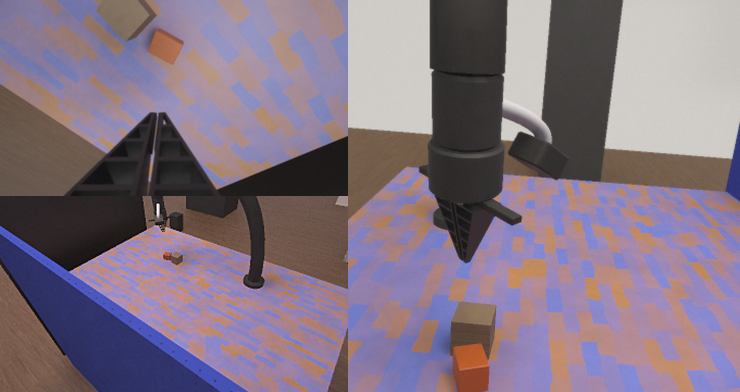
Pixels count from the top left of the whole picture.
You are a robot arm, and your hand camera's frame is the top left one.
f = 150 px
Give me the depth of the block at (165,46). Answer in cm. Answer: around 18.3 cm
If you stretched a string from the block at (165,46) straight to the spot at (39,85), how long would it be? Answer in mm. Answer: around 248 mm
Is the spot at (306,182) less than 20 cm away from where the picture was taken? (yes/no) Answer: no
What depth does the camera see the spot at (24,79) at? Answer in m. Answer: around 0.261 m
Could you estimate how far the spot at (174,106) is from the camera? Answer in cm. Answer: around 26.0 cm
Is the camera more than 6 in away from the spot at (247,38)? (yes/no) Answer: yes
